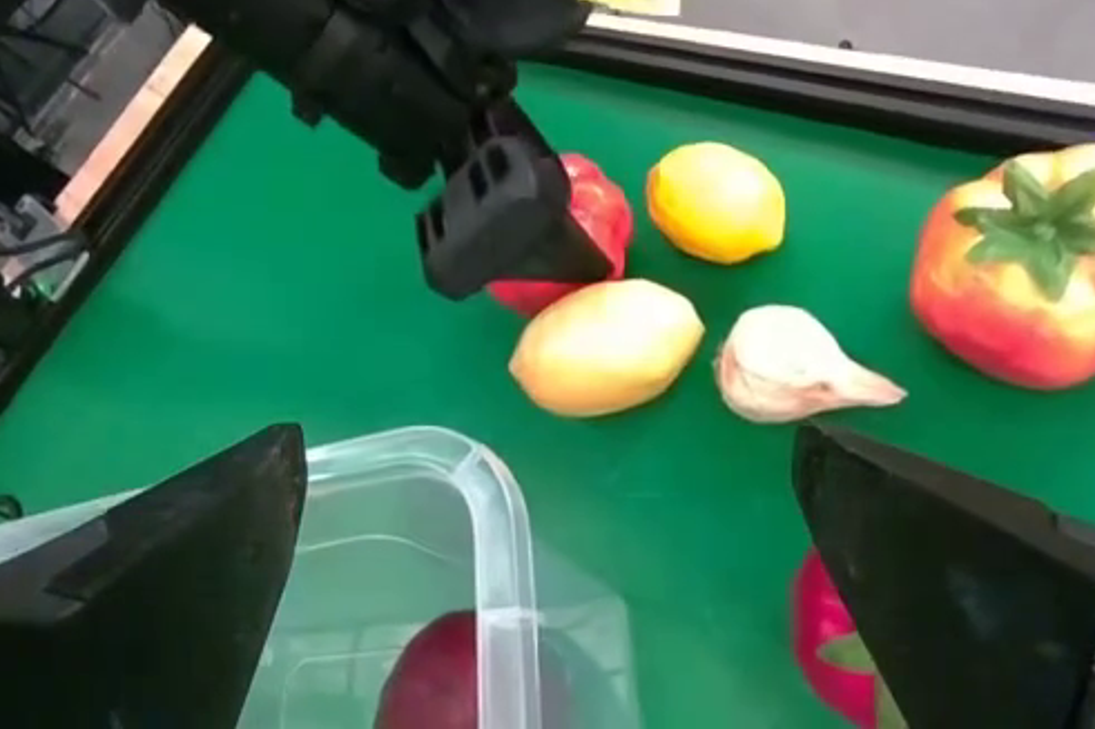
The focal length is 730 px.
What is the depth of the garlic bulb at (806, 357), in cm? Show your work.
Actual span ≈ 4.0 cm
Edges: (798, 309), (815, 412)
Span in the image = √((815 − 798)² + (412 − 309)²) = 104 px
Depth = focal length × actual span / span in the image = 730 × 4.0 / 104 = 28.1 cm
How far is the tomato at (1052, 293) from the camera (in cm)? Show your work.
Actual span ≈ 7.6 cm
Edges: (1052, 152), (1052, 386)
Span in the image = 386 − 152 = 234 px
Depth = focal length × actual span / span in the image = 730 × 7.6 / 234 = 23.7 cm
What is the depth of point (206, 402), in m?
0.48
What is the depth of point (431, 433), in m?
0.20
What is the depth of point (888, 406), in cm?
28.1
